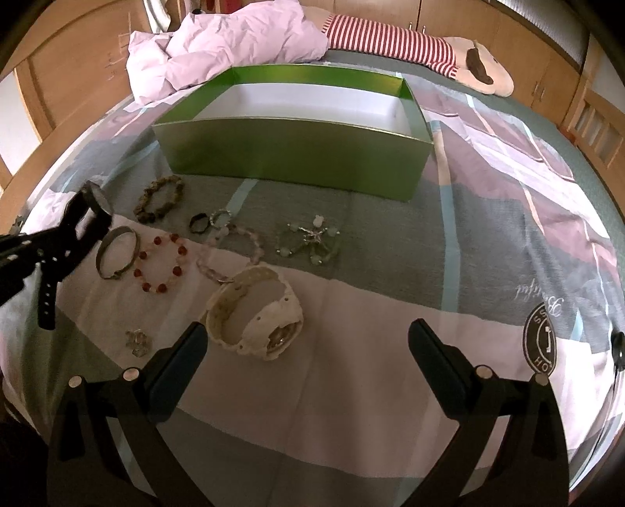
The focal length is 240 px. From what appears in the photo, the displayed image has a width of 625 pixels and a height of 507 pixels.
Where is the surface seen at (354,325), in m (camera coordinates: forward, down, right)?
(0.162, 0.050, 0.032)

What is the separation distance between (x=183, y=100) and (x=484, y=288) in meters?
0.384

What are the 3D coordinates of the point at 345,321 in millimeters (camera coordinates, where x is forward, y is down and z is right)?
(163, 47, 26)

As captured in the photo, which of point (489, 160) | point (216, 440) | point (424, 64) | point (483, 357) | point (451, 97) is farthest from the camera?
point (424, 64)

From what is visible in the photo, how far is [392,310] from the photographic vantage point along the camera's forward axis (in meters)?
0.167

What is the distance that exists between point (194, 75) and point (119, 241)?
1.499ft

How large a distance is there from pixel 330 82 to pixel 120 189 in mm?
337

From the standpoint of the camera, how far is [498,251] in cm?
19.2

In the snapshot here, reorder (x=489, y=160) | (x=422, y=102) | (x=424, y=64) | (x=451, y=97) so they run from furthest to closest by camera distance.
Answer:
1. (x=424, y=64)
2. (x=451, y=97)
3. (x=422, y=102)
4. (x=489, y=160)

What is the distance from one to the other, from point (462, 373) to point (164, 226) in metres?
0.252

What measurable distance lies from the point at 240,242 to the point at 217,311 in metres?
0.066

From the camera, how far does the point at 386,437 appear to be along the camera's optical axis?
0.388 ft

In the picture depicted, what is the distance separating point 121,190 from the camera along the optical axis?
23.6cm

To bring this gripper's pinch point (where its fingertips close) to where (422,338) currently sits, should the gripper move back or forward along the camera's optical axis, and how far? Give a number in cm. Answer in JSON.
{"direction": "back", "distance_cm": 3.9}

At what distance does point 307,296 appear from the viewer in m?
0.173

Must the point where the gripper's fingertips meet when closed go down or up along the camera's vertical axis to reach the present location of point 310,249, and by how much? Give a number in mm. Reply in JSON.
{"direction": "up", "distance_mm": 40}

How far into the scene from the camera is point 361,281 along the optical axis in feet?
0.588

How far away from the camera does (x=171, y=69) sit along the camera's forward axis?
35.8 centimetres

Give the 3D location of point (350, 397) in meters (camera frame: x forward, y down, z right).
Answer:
(0.135, 0.093, 0.027)

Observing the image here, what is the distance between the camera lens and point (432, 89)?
0.441 metres

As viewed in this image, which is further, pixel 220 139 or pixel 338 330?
pixel 220 139

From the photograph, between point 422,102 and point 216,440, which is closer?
point 216,440

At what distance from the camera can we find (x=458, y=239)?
200 mm

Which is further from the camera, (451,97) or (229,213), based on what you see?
(451,97)

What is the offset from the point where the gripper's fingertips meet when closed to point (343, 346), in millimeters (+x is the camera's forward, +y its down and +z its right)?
(25, 26, 23)

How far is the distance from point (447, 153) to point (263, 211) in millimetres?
246

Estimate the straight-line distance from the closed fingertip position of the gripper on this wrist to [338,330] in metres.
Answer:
0.040
